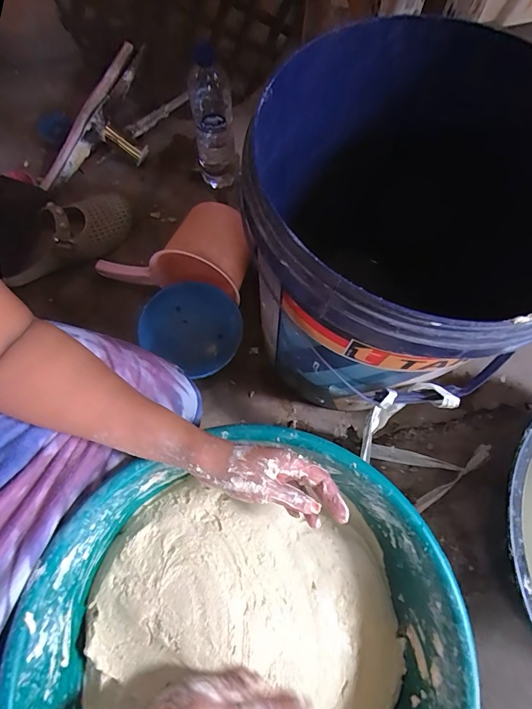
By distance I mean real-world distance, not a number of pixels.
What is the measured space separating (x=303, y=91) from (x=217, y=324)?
1.120 ft

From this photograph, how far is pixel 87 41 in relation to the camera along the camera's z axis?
777 mm

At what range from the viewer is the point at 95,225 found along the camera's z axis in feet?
2.246

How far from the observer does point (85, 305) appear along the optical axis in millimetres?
664

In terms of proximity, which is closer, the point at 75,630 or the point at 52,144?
the point at 75,630

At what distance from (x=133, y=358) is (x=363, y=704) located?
1.528 ft

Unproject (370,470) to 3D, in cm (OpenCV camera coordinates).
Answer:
(11.4, 12.7, 43.5)

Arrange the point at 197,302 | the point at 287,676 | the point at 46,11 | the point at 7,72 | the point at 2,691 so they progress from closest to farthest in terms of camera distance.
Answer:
1. the point at 2,691
2. the point at 287,676
3. the point at 197,302
4. the point at 46,11
5. the point at 7,72

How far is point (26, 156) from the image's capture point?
766mm

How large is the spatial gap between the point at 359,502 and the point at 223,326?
0.324 m

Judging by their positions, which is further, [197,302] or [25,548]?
[197,302]

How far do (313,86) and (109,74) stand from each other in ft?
1.781

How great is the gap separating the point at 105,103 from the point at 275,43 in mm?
335

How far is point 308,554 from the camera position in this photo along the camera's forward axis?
0.467m

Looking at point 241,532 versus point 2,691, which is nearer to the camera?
point 2,691

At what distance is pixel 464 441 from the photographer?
620 millimetres

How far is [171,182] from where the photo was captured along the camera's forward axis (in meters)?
0.767

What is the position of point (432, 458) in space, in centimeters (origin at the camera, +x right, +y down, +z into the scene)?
(25.3, 15.8, 60.2)

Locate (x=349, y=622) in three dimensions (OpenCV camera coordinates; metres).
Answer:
(0.095, 0.306, 0.453)

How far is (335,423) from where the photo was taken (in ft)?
1.989

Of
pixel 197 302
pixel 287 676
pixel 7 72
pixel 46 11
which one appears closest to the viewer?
pixel 287 676

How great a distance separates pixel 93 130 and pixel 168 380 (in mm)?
524

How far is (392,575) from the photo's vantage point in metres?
0.492
